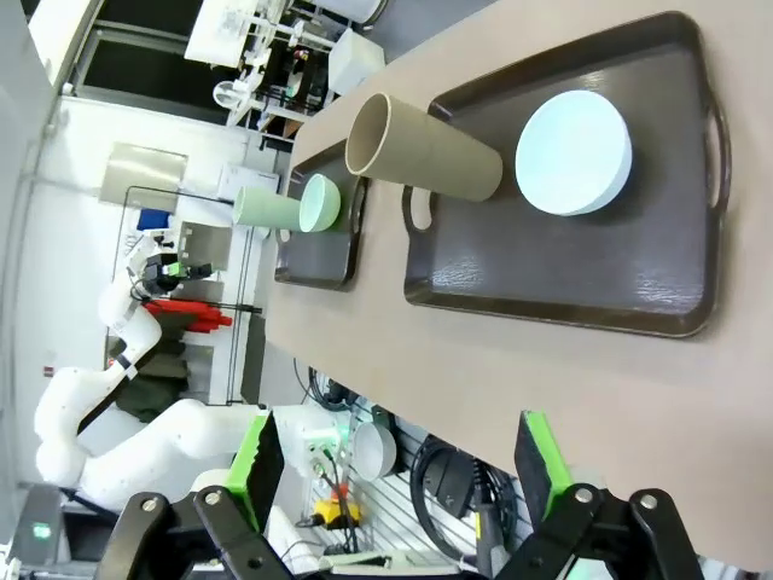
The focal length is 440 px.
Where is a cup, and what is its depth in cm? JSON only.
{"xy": [399, 144], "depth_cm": 38.6}
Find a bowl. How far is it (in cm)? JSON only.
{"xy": [573, 154], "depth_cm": 33.7}
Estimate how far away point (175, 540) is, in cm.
8.6
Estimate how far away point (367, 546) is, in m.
0.882
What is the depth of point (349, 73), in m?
2.478
